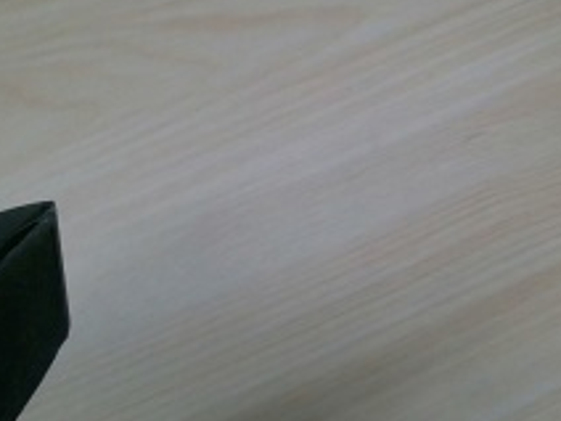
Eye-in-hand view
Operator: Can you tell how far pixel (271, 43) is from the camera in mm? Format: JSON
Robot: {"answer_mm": 189}
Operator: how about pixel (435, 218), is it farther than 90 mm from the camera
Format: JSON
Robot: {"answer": true}
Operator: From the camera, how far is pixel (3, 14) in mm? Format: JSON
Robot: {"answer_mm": 189}
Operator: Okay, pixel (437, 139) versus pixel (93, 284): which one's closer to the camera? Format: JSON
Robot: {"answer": "pixel (93, 284)"}
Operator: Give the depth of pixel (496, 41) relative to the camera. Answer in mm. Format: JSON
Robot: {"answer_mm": 195}
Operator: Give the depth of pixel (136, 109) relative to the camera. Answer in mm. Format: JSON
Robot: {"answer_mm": 176}
